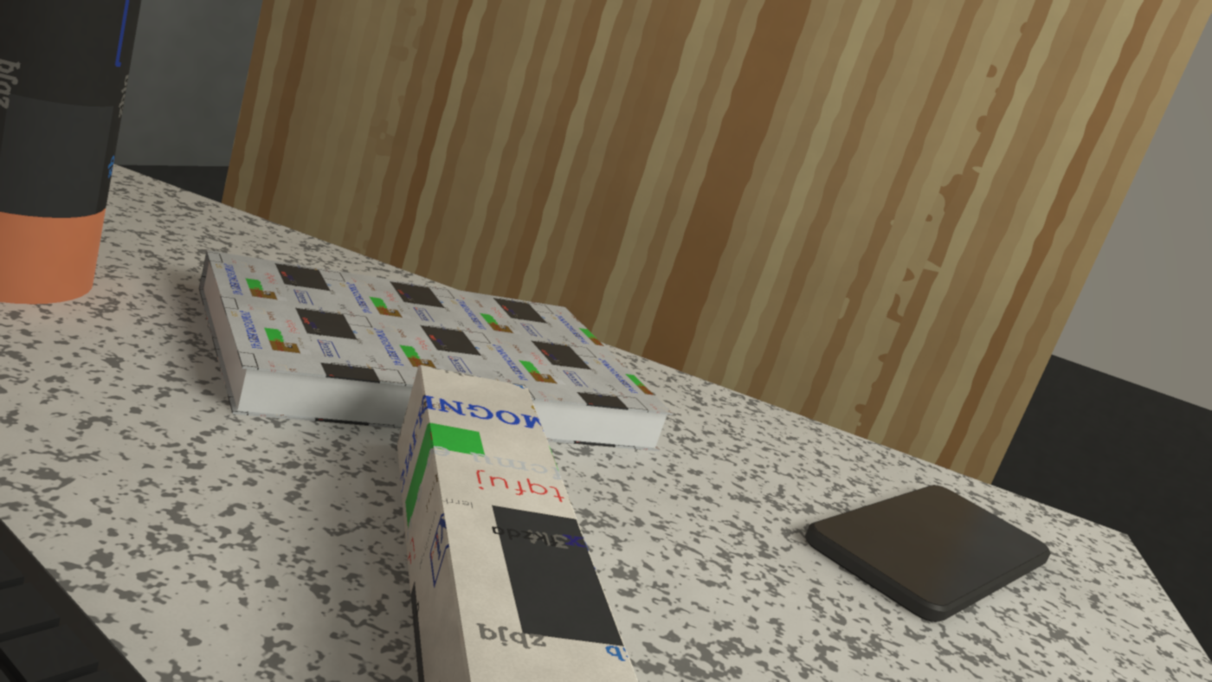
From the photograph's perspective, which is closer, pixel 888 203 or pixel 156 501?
pixel 156 501

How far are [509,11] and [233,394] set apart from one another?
0.610 metres

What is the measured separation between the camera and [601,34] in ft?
3.084

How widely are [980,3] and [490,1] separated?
1.388 feet

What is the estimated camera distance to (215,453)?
15.29 inches

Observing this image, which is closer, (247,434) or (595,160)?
(247,434)

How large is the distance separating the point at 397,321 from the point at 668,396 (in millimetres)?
168

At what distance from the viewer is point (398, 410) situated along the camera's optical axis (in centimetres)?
45.4

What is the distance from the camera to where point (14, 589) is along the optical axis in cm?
26.3

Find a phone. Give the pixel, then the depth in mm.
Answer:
(928, 550), 489 mm

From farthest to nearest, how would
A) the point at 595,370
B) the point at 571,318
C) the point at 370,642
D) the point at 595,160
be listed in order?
the point at 595,160 > the point at 571,318 > the point at 595,370 > the point at 370,642

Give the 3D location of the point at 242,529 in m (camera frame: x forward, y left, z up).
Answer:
(0.349, 0.120, -0.062)

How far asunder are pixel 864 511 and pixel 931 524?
1.52 inches

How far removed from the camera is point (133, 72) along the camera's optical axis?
297.0 centimetres

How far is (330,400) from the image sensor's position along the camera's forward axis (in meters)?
0.438

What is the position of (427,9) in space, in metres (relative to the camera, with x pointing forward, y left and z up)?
(0.965, 0.164, 0.304)

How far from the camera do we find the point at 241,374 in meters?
0.425

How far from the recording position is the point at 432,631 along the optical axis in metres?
0.299
